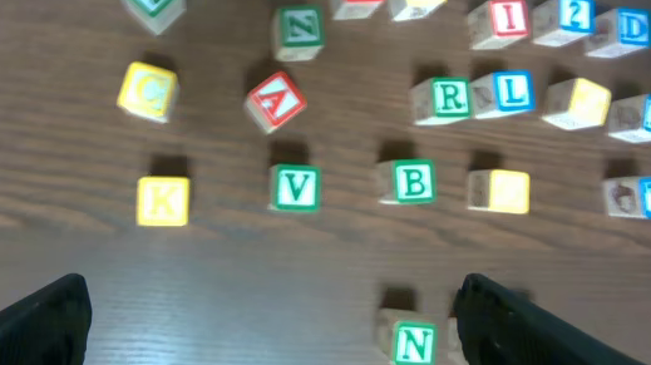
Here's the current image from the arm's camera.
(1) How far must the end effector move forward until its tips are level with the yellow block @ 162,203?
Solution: About 5.8 inches
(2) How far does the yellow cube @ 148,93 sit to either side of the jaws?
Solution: Left 3.1 inches
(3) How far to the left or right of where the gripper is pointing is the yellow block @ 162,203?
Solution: Left 2.7 inches
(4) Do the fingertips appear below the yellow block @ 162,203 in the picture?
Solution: Yes
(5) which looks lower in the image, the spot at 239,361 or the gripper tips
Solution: The spot at 239,361
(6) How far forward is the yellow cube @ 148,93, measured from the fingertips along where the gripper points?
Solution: About 7.2 inches
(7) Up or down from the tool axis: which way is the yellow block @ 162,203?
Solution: Down
